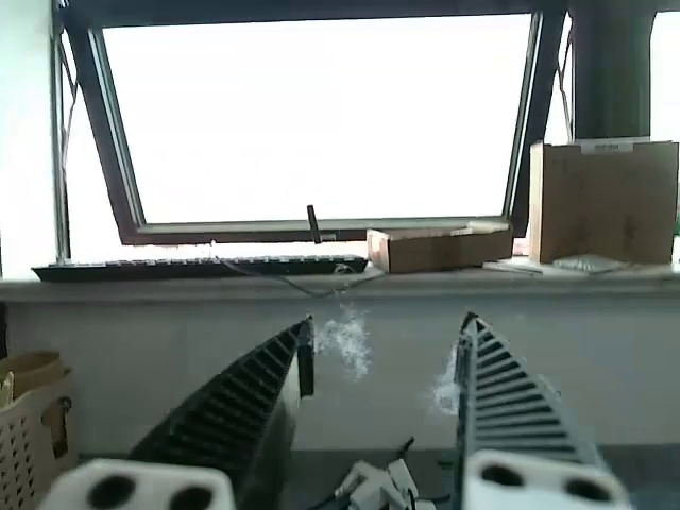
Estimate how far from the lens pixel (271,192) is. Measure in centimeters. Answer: 83.8 cm.
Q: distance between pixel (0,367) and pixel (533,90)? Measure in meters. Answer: 0.862 m.
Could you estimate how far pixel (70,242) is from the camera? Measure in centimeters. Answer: 83.5 cm.
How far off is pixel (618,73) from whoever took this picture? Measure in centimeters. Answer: 74.4 cm.
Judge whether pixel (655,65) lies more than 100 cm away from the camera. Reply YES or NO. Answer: NO.
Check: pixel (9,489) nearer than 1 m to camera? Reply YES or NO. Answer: YES.
